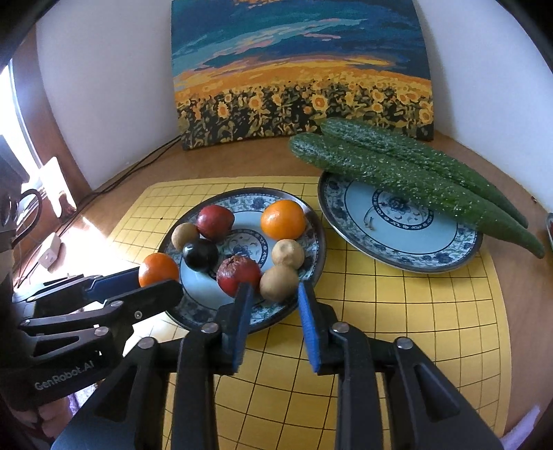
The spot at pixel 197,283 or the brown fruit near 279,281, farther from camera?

the spot at pixel 197,283

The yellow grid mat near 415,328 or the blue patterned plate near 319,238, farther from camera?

the blue patterned plate

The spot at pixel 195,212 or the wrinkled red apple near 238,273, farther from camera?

the spot at pixel 195,212

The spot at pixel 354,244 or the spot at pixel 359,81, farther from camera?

the spot at pixel 359,81

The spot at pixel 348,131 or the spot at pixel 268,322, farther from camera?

the spot at pixel 348,131

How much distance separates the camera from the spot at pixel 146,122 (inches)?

15.4 in

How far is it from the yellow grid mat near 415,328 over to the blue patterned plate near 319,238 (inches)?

4.0 in

